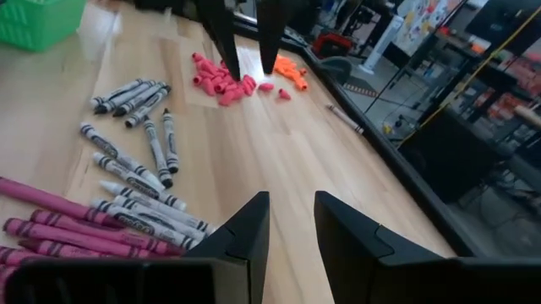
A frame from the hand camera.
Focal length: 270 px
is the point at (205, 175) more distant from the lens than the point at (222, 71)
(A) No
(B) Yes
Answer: A
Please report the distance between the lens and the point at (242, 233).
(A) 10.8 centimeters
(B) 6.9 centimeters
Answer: B
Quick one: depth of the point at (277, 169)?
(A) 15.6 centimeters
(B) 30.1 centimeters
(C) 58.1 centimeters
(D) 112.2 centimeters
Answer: B
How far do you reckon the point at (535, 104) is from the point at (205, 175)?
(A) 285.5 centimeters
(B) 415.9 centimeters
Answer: A
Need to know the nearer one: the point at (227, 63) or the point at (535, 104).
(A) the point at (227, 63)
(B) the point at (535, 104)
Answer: A
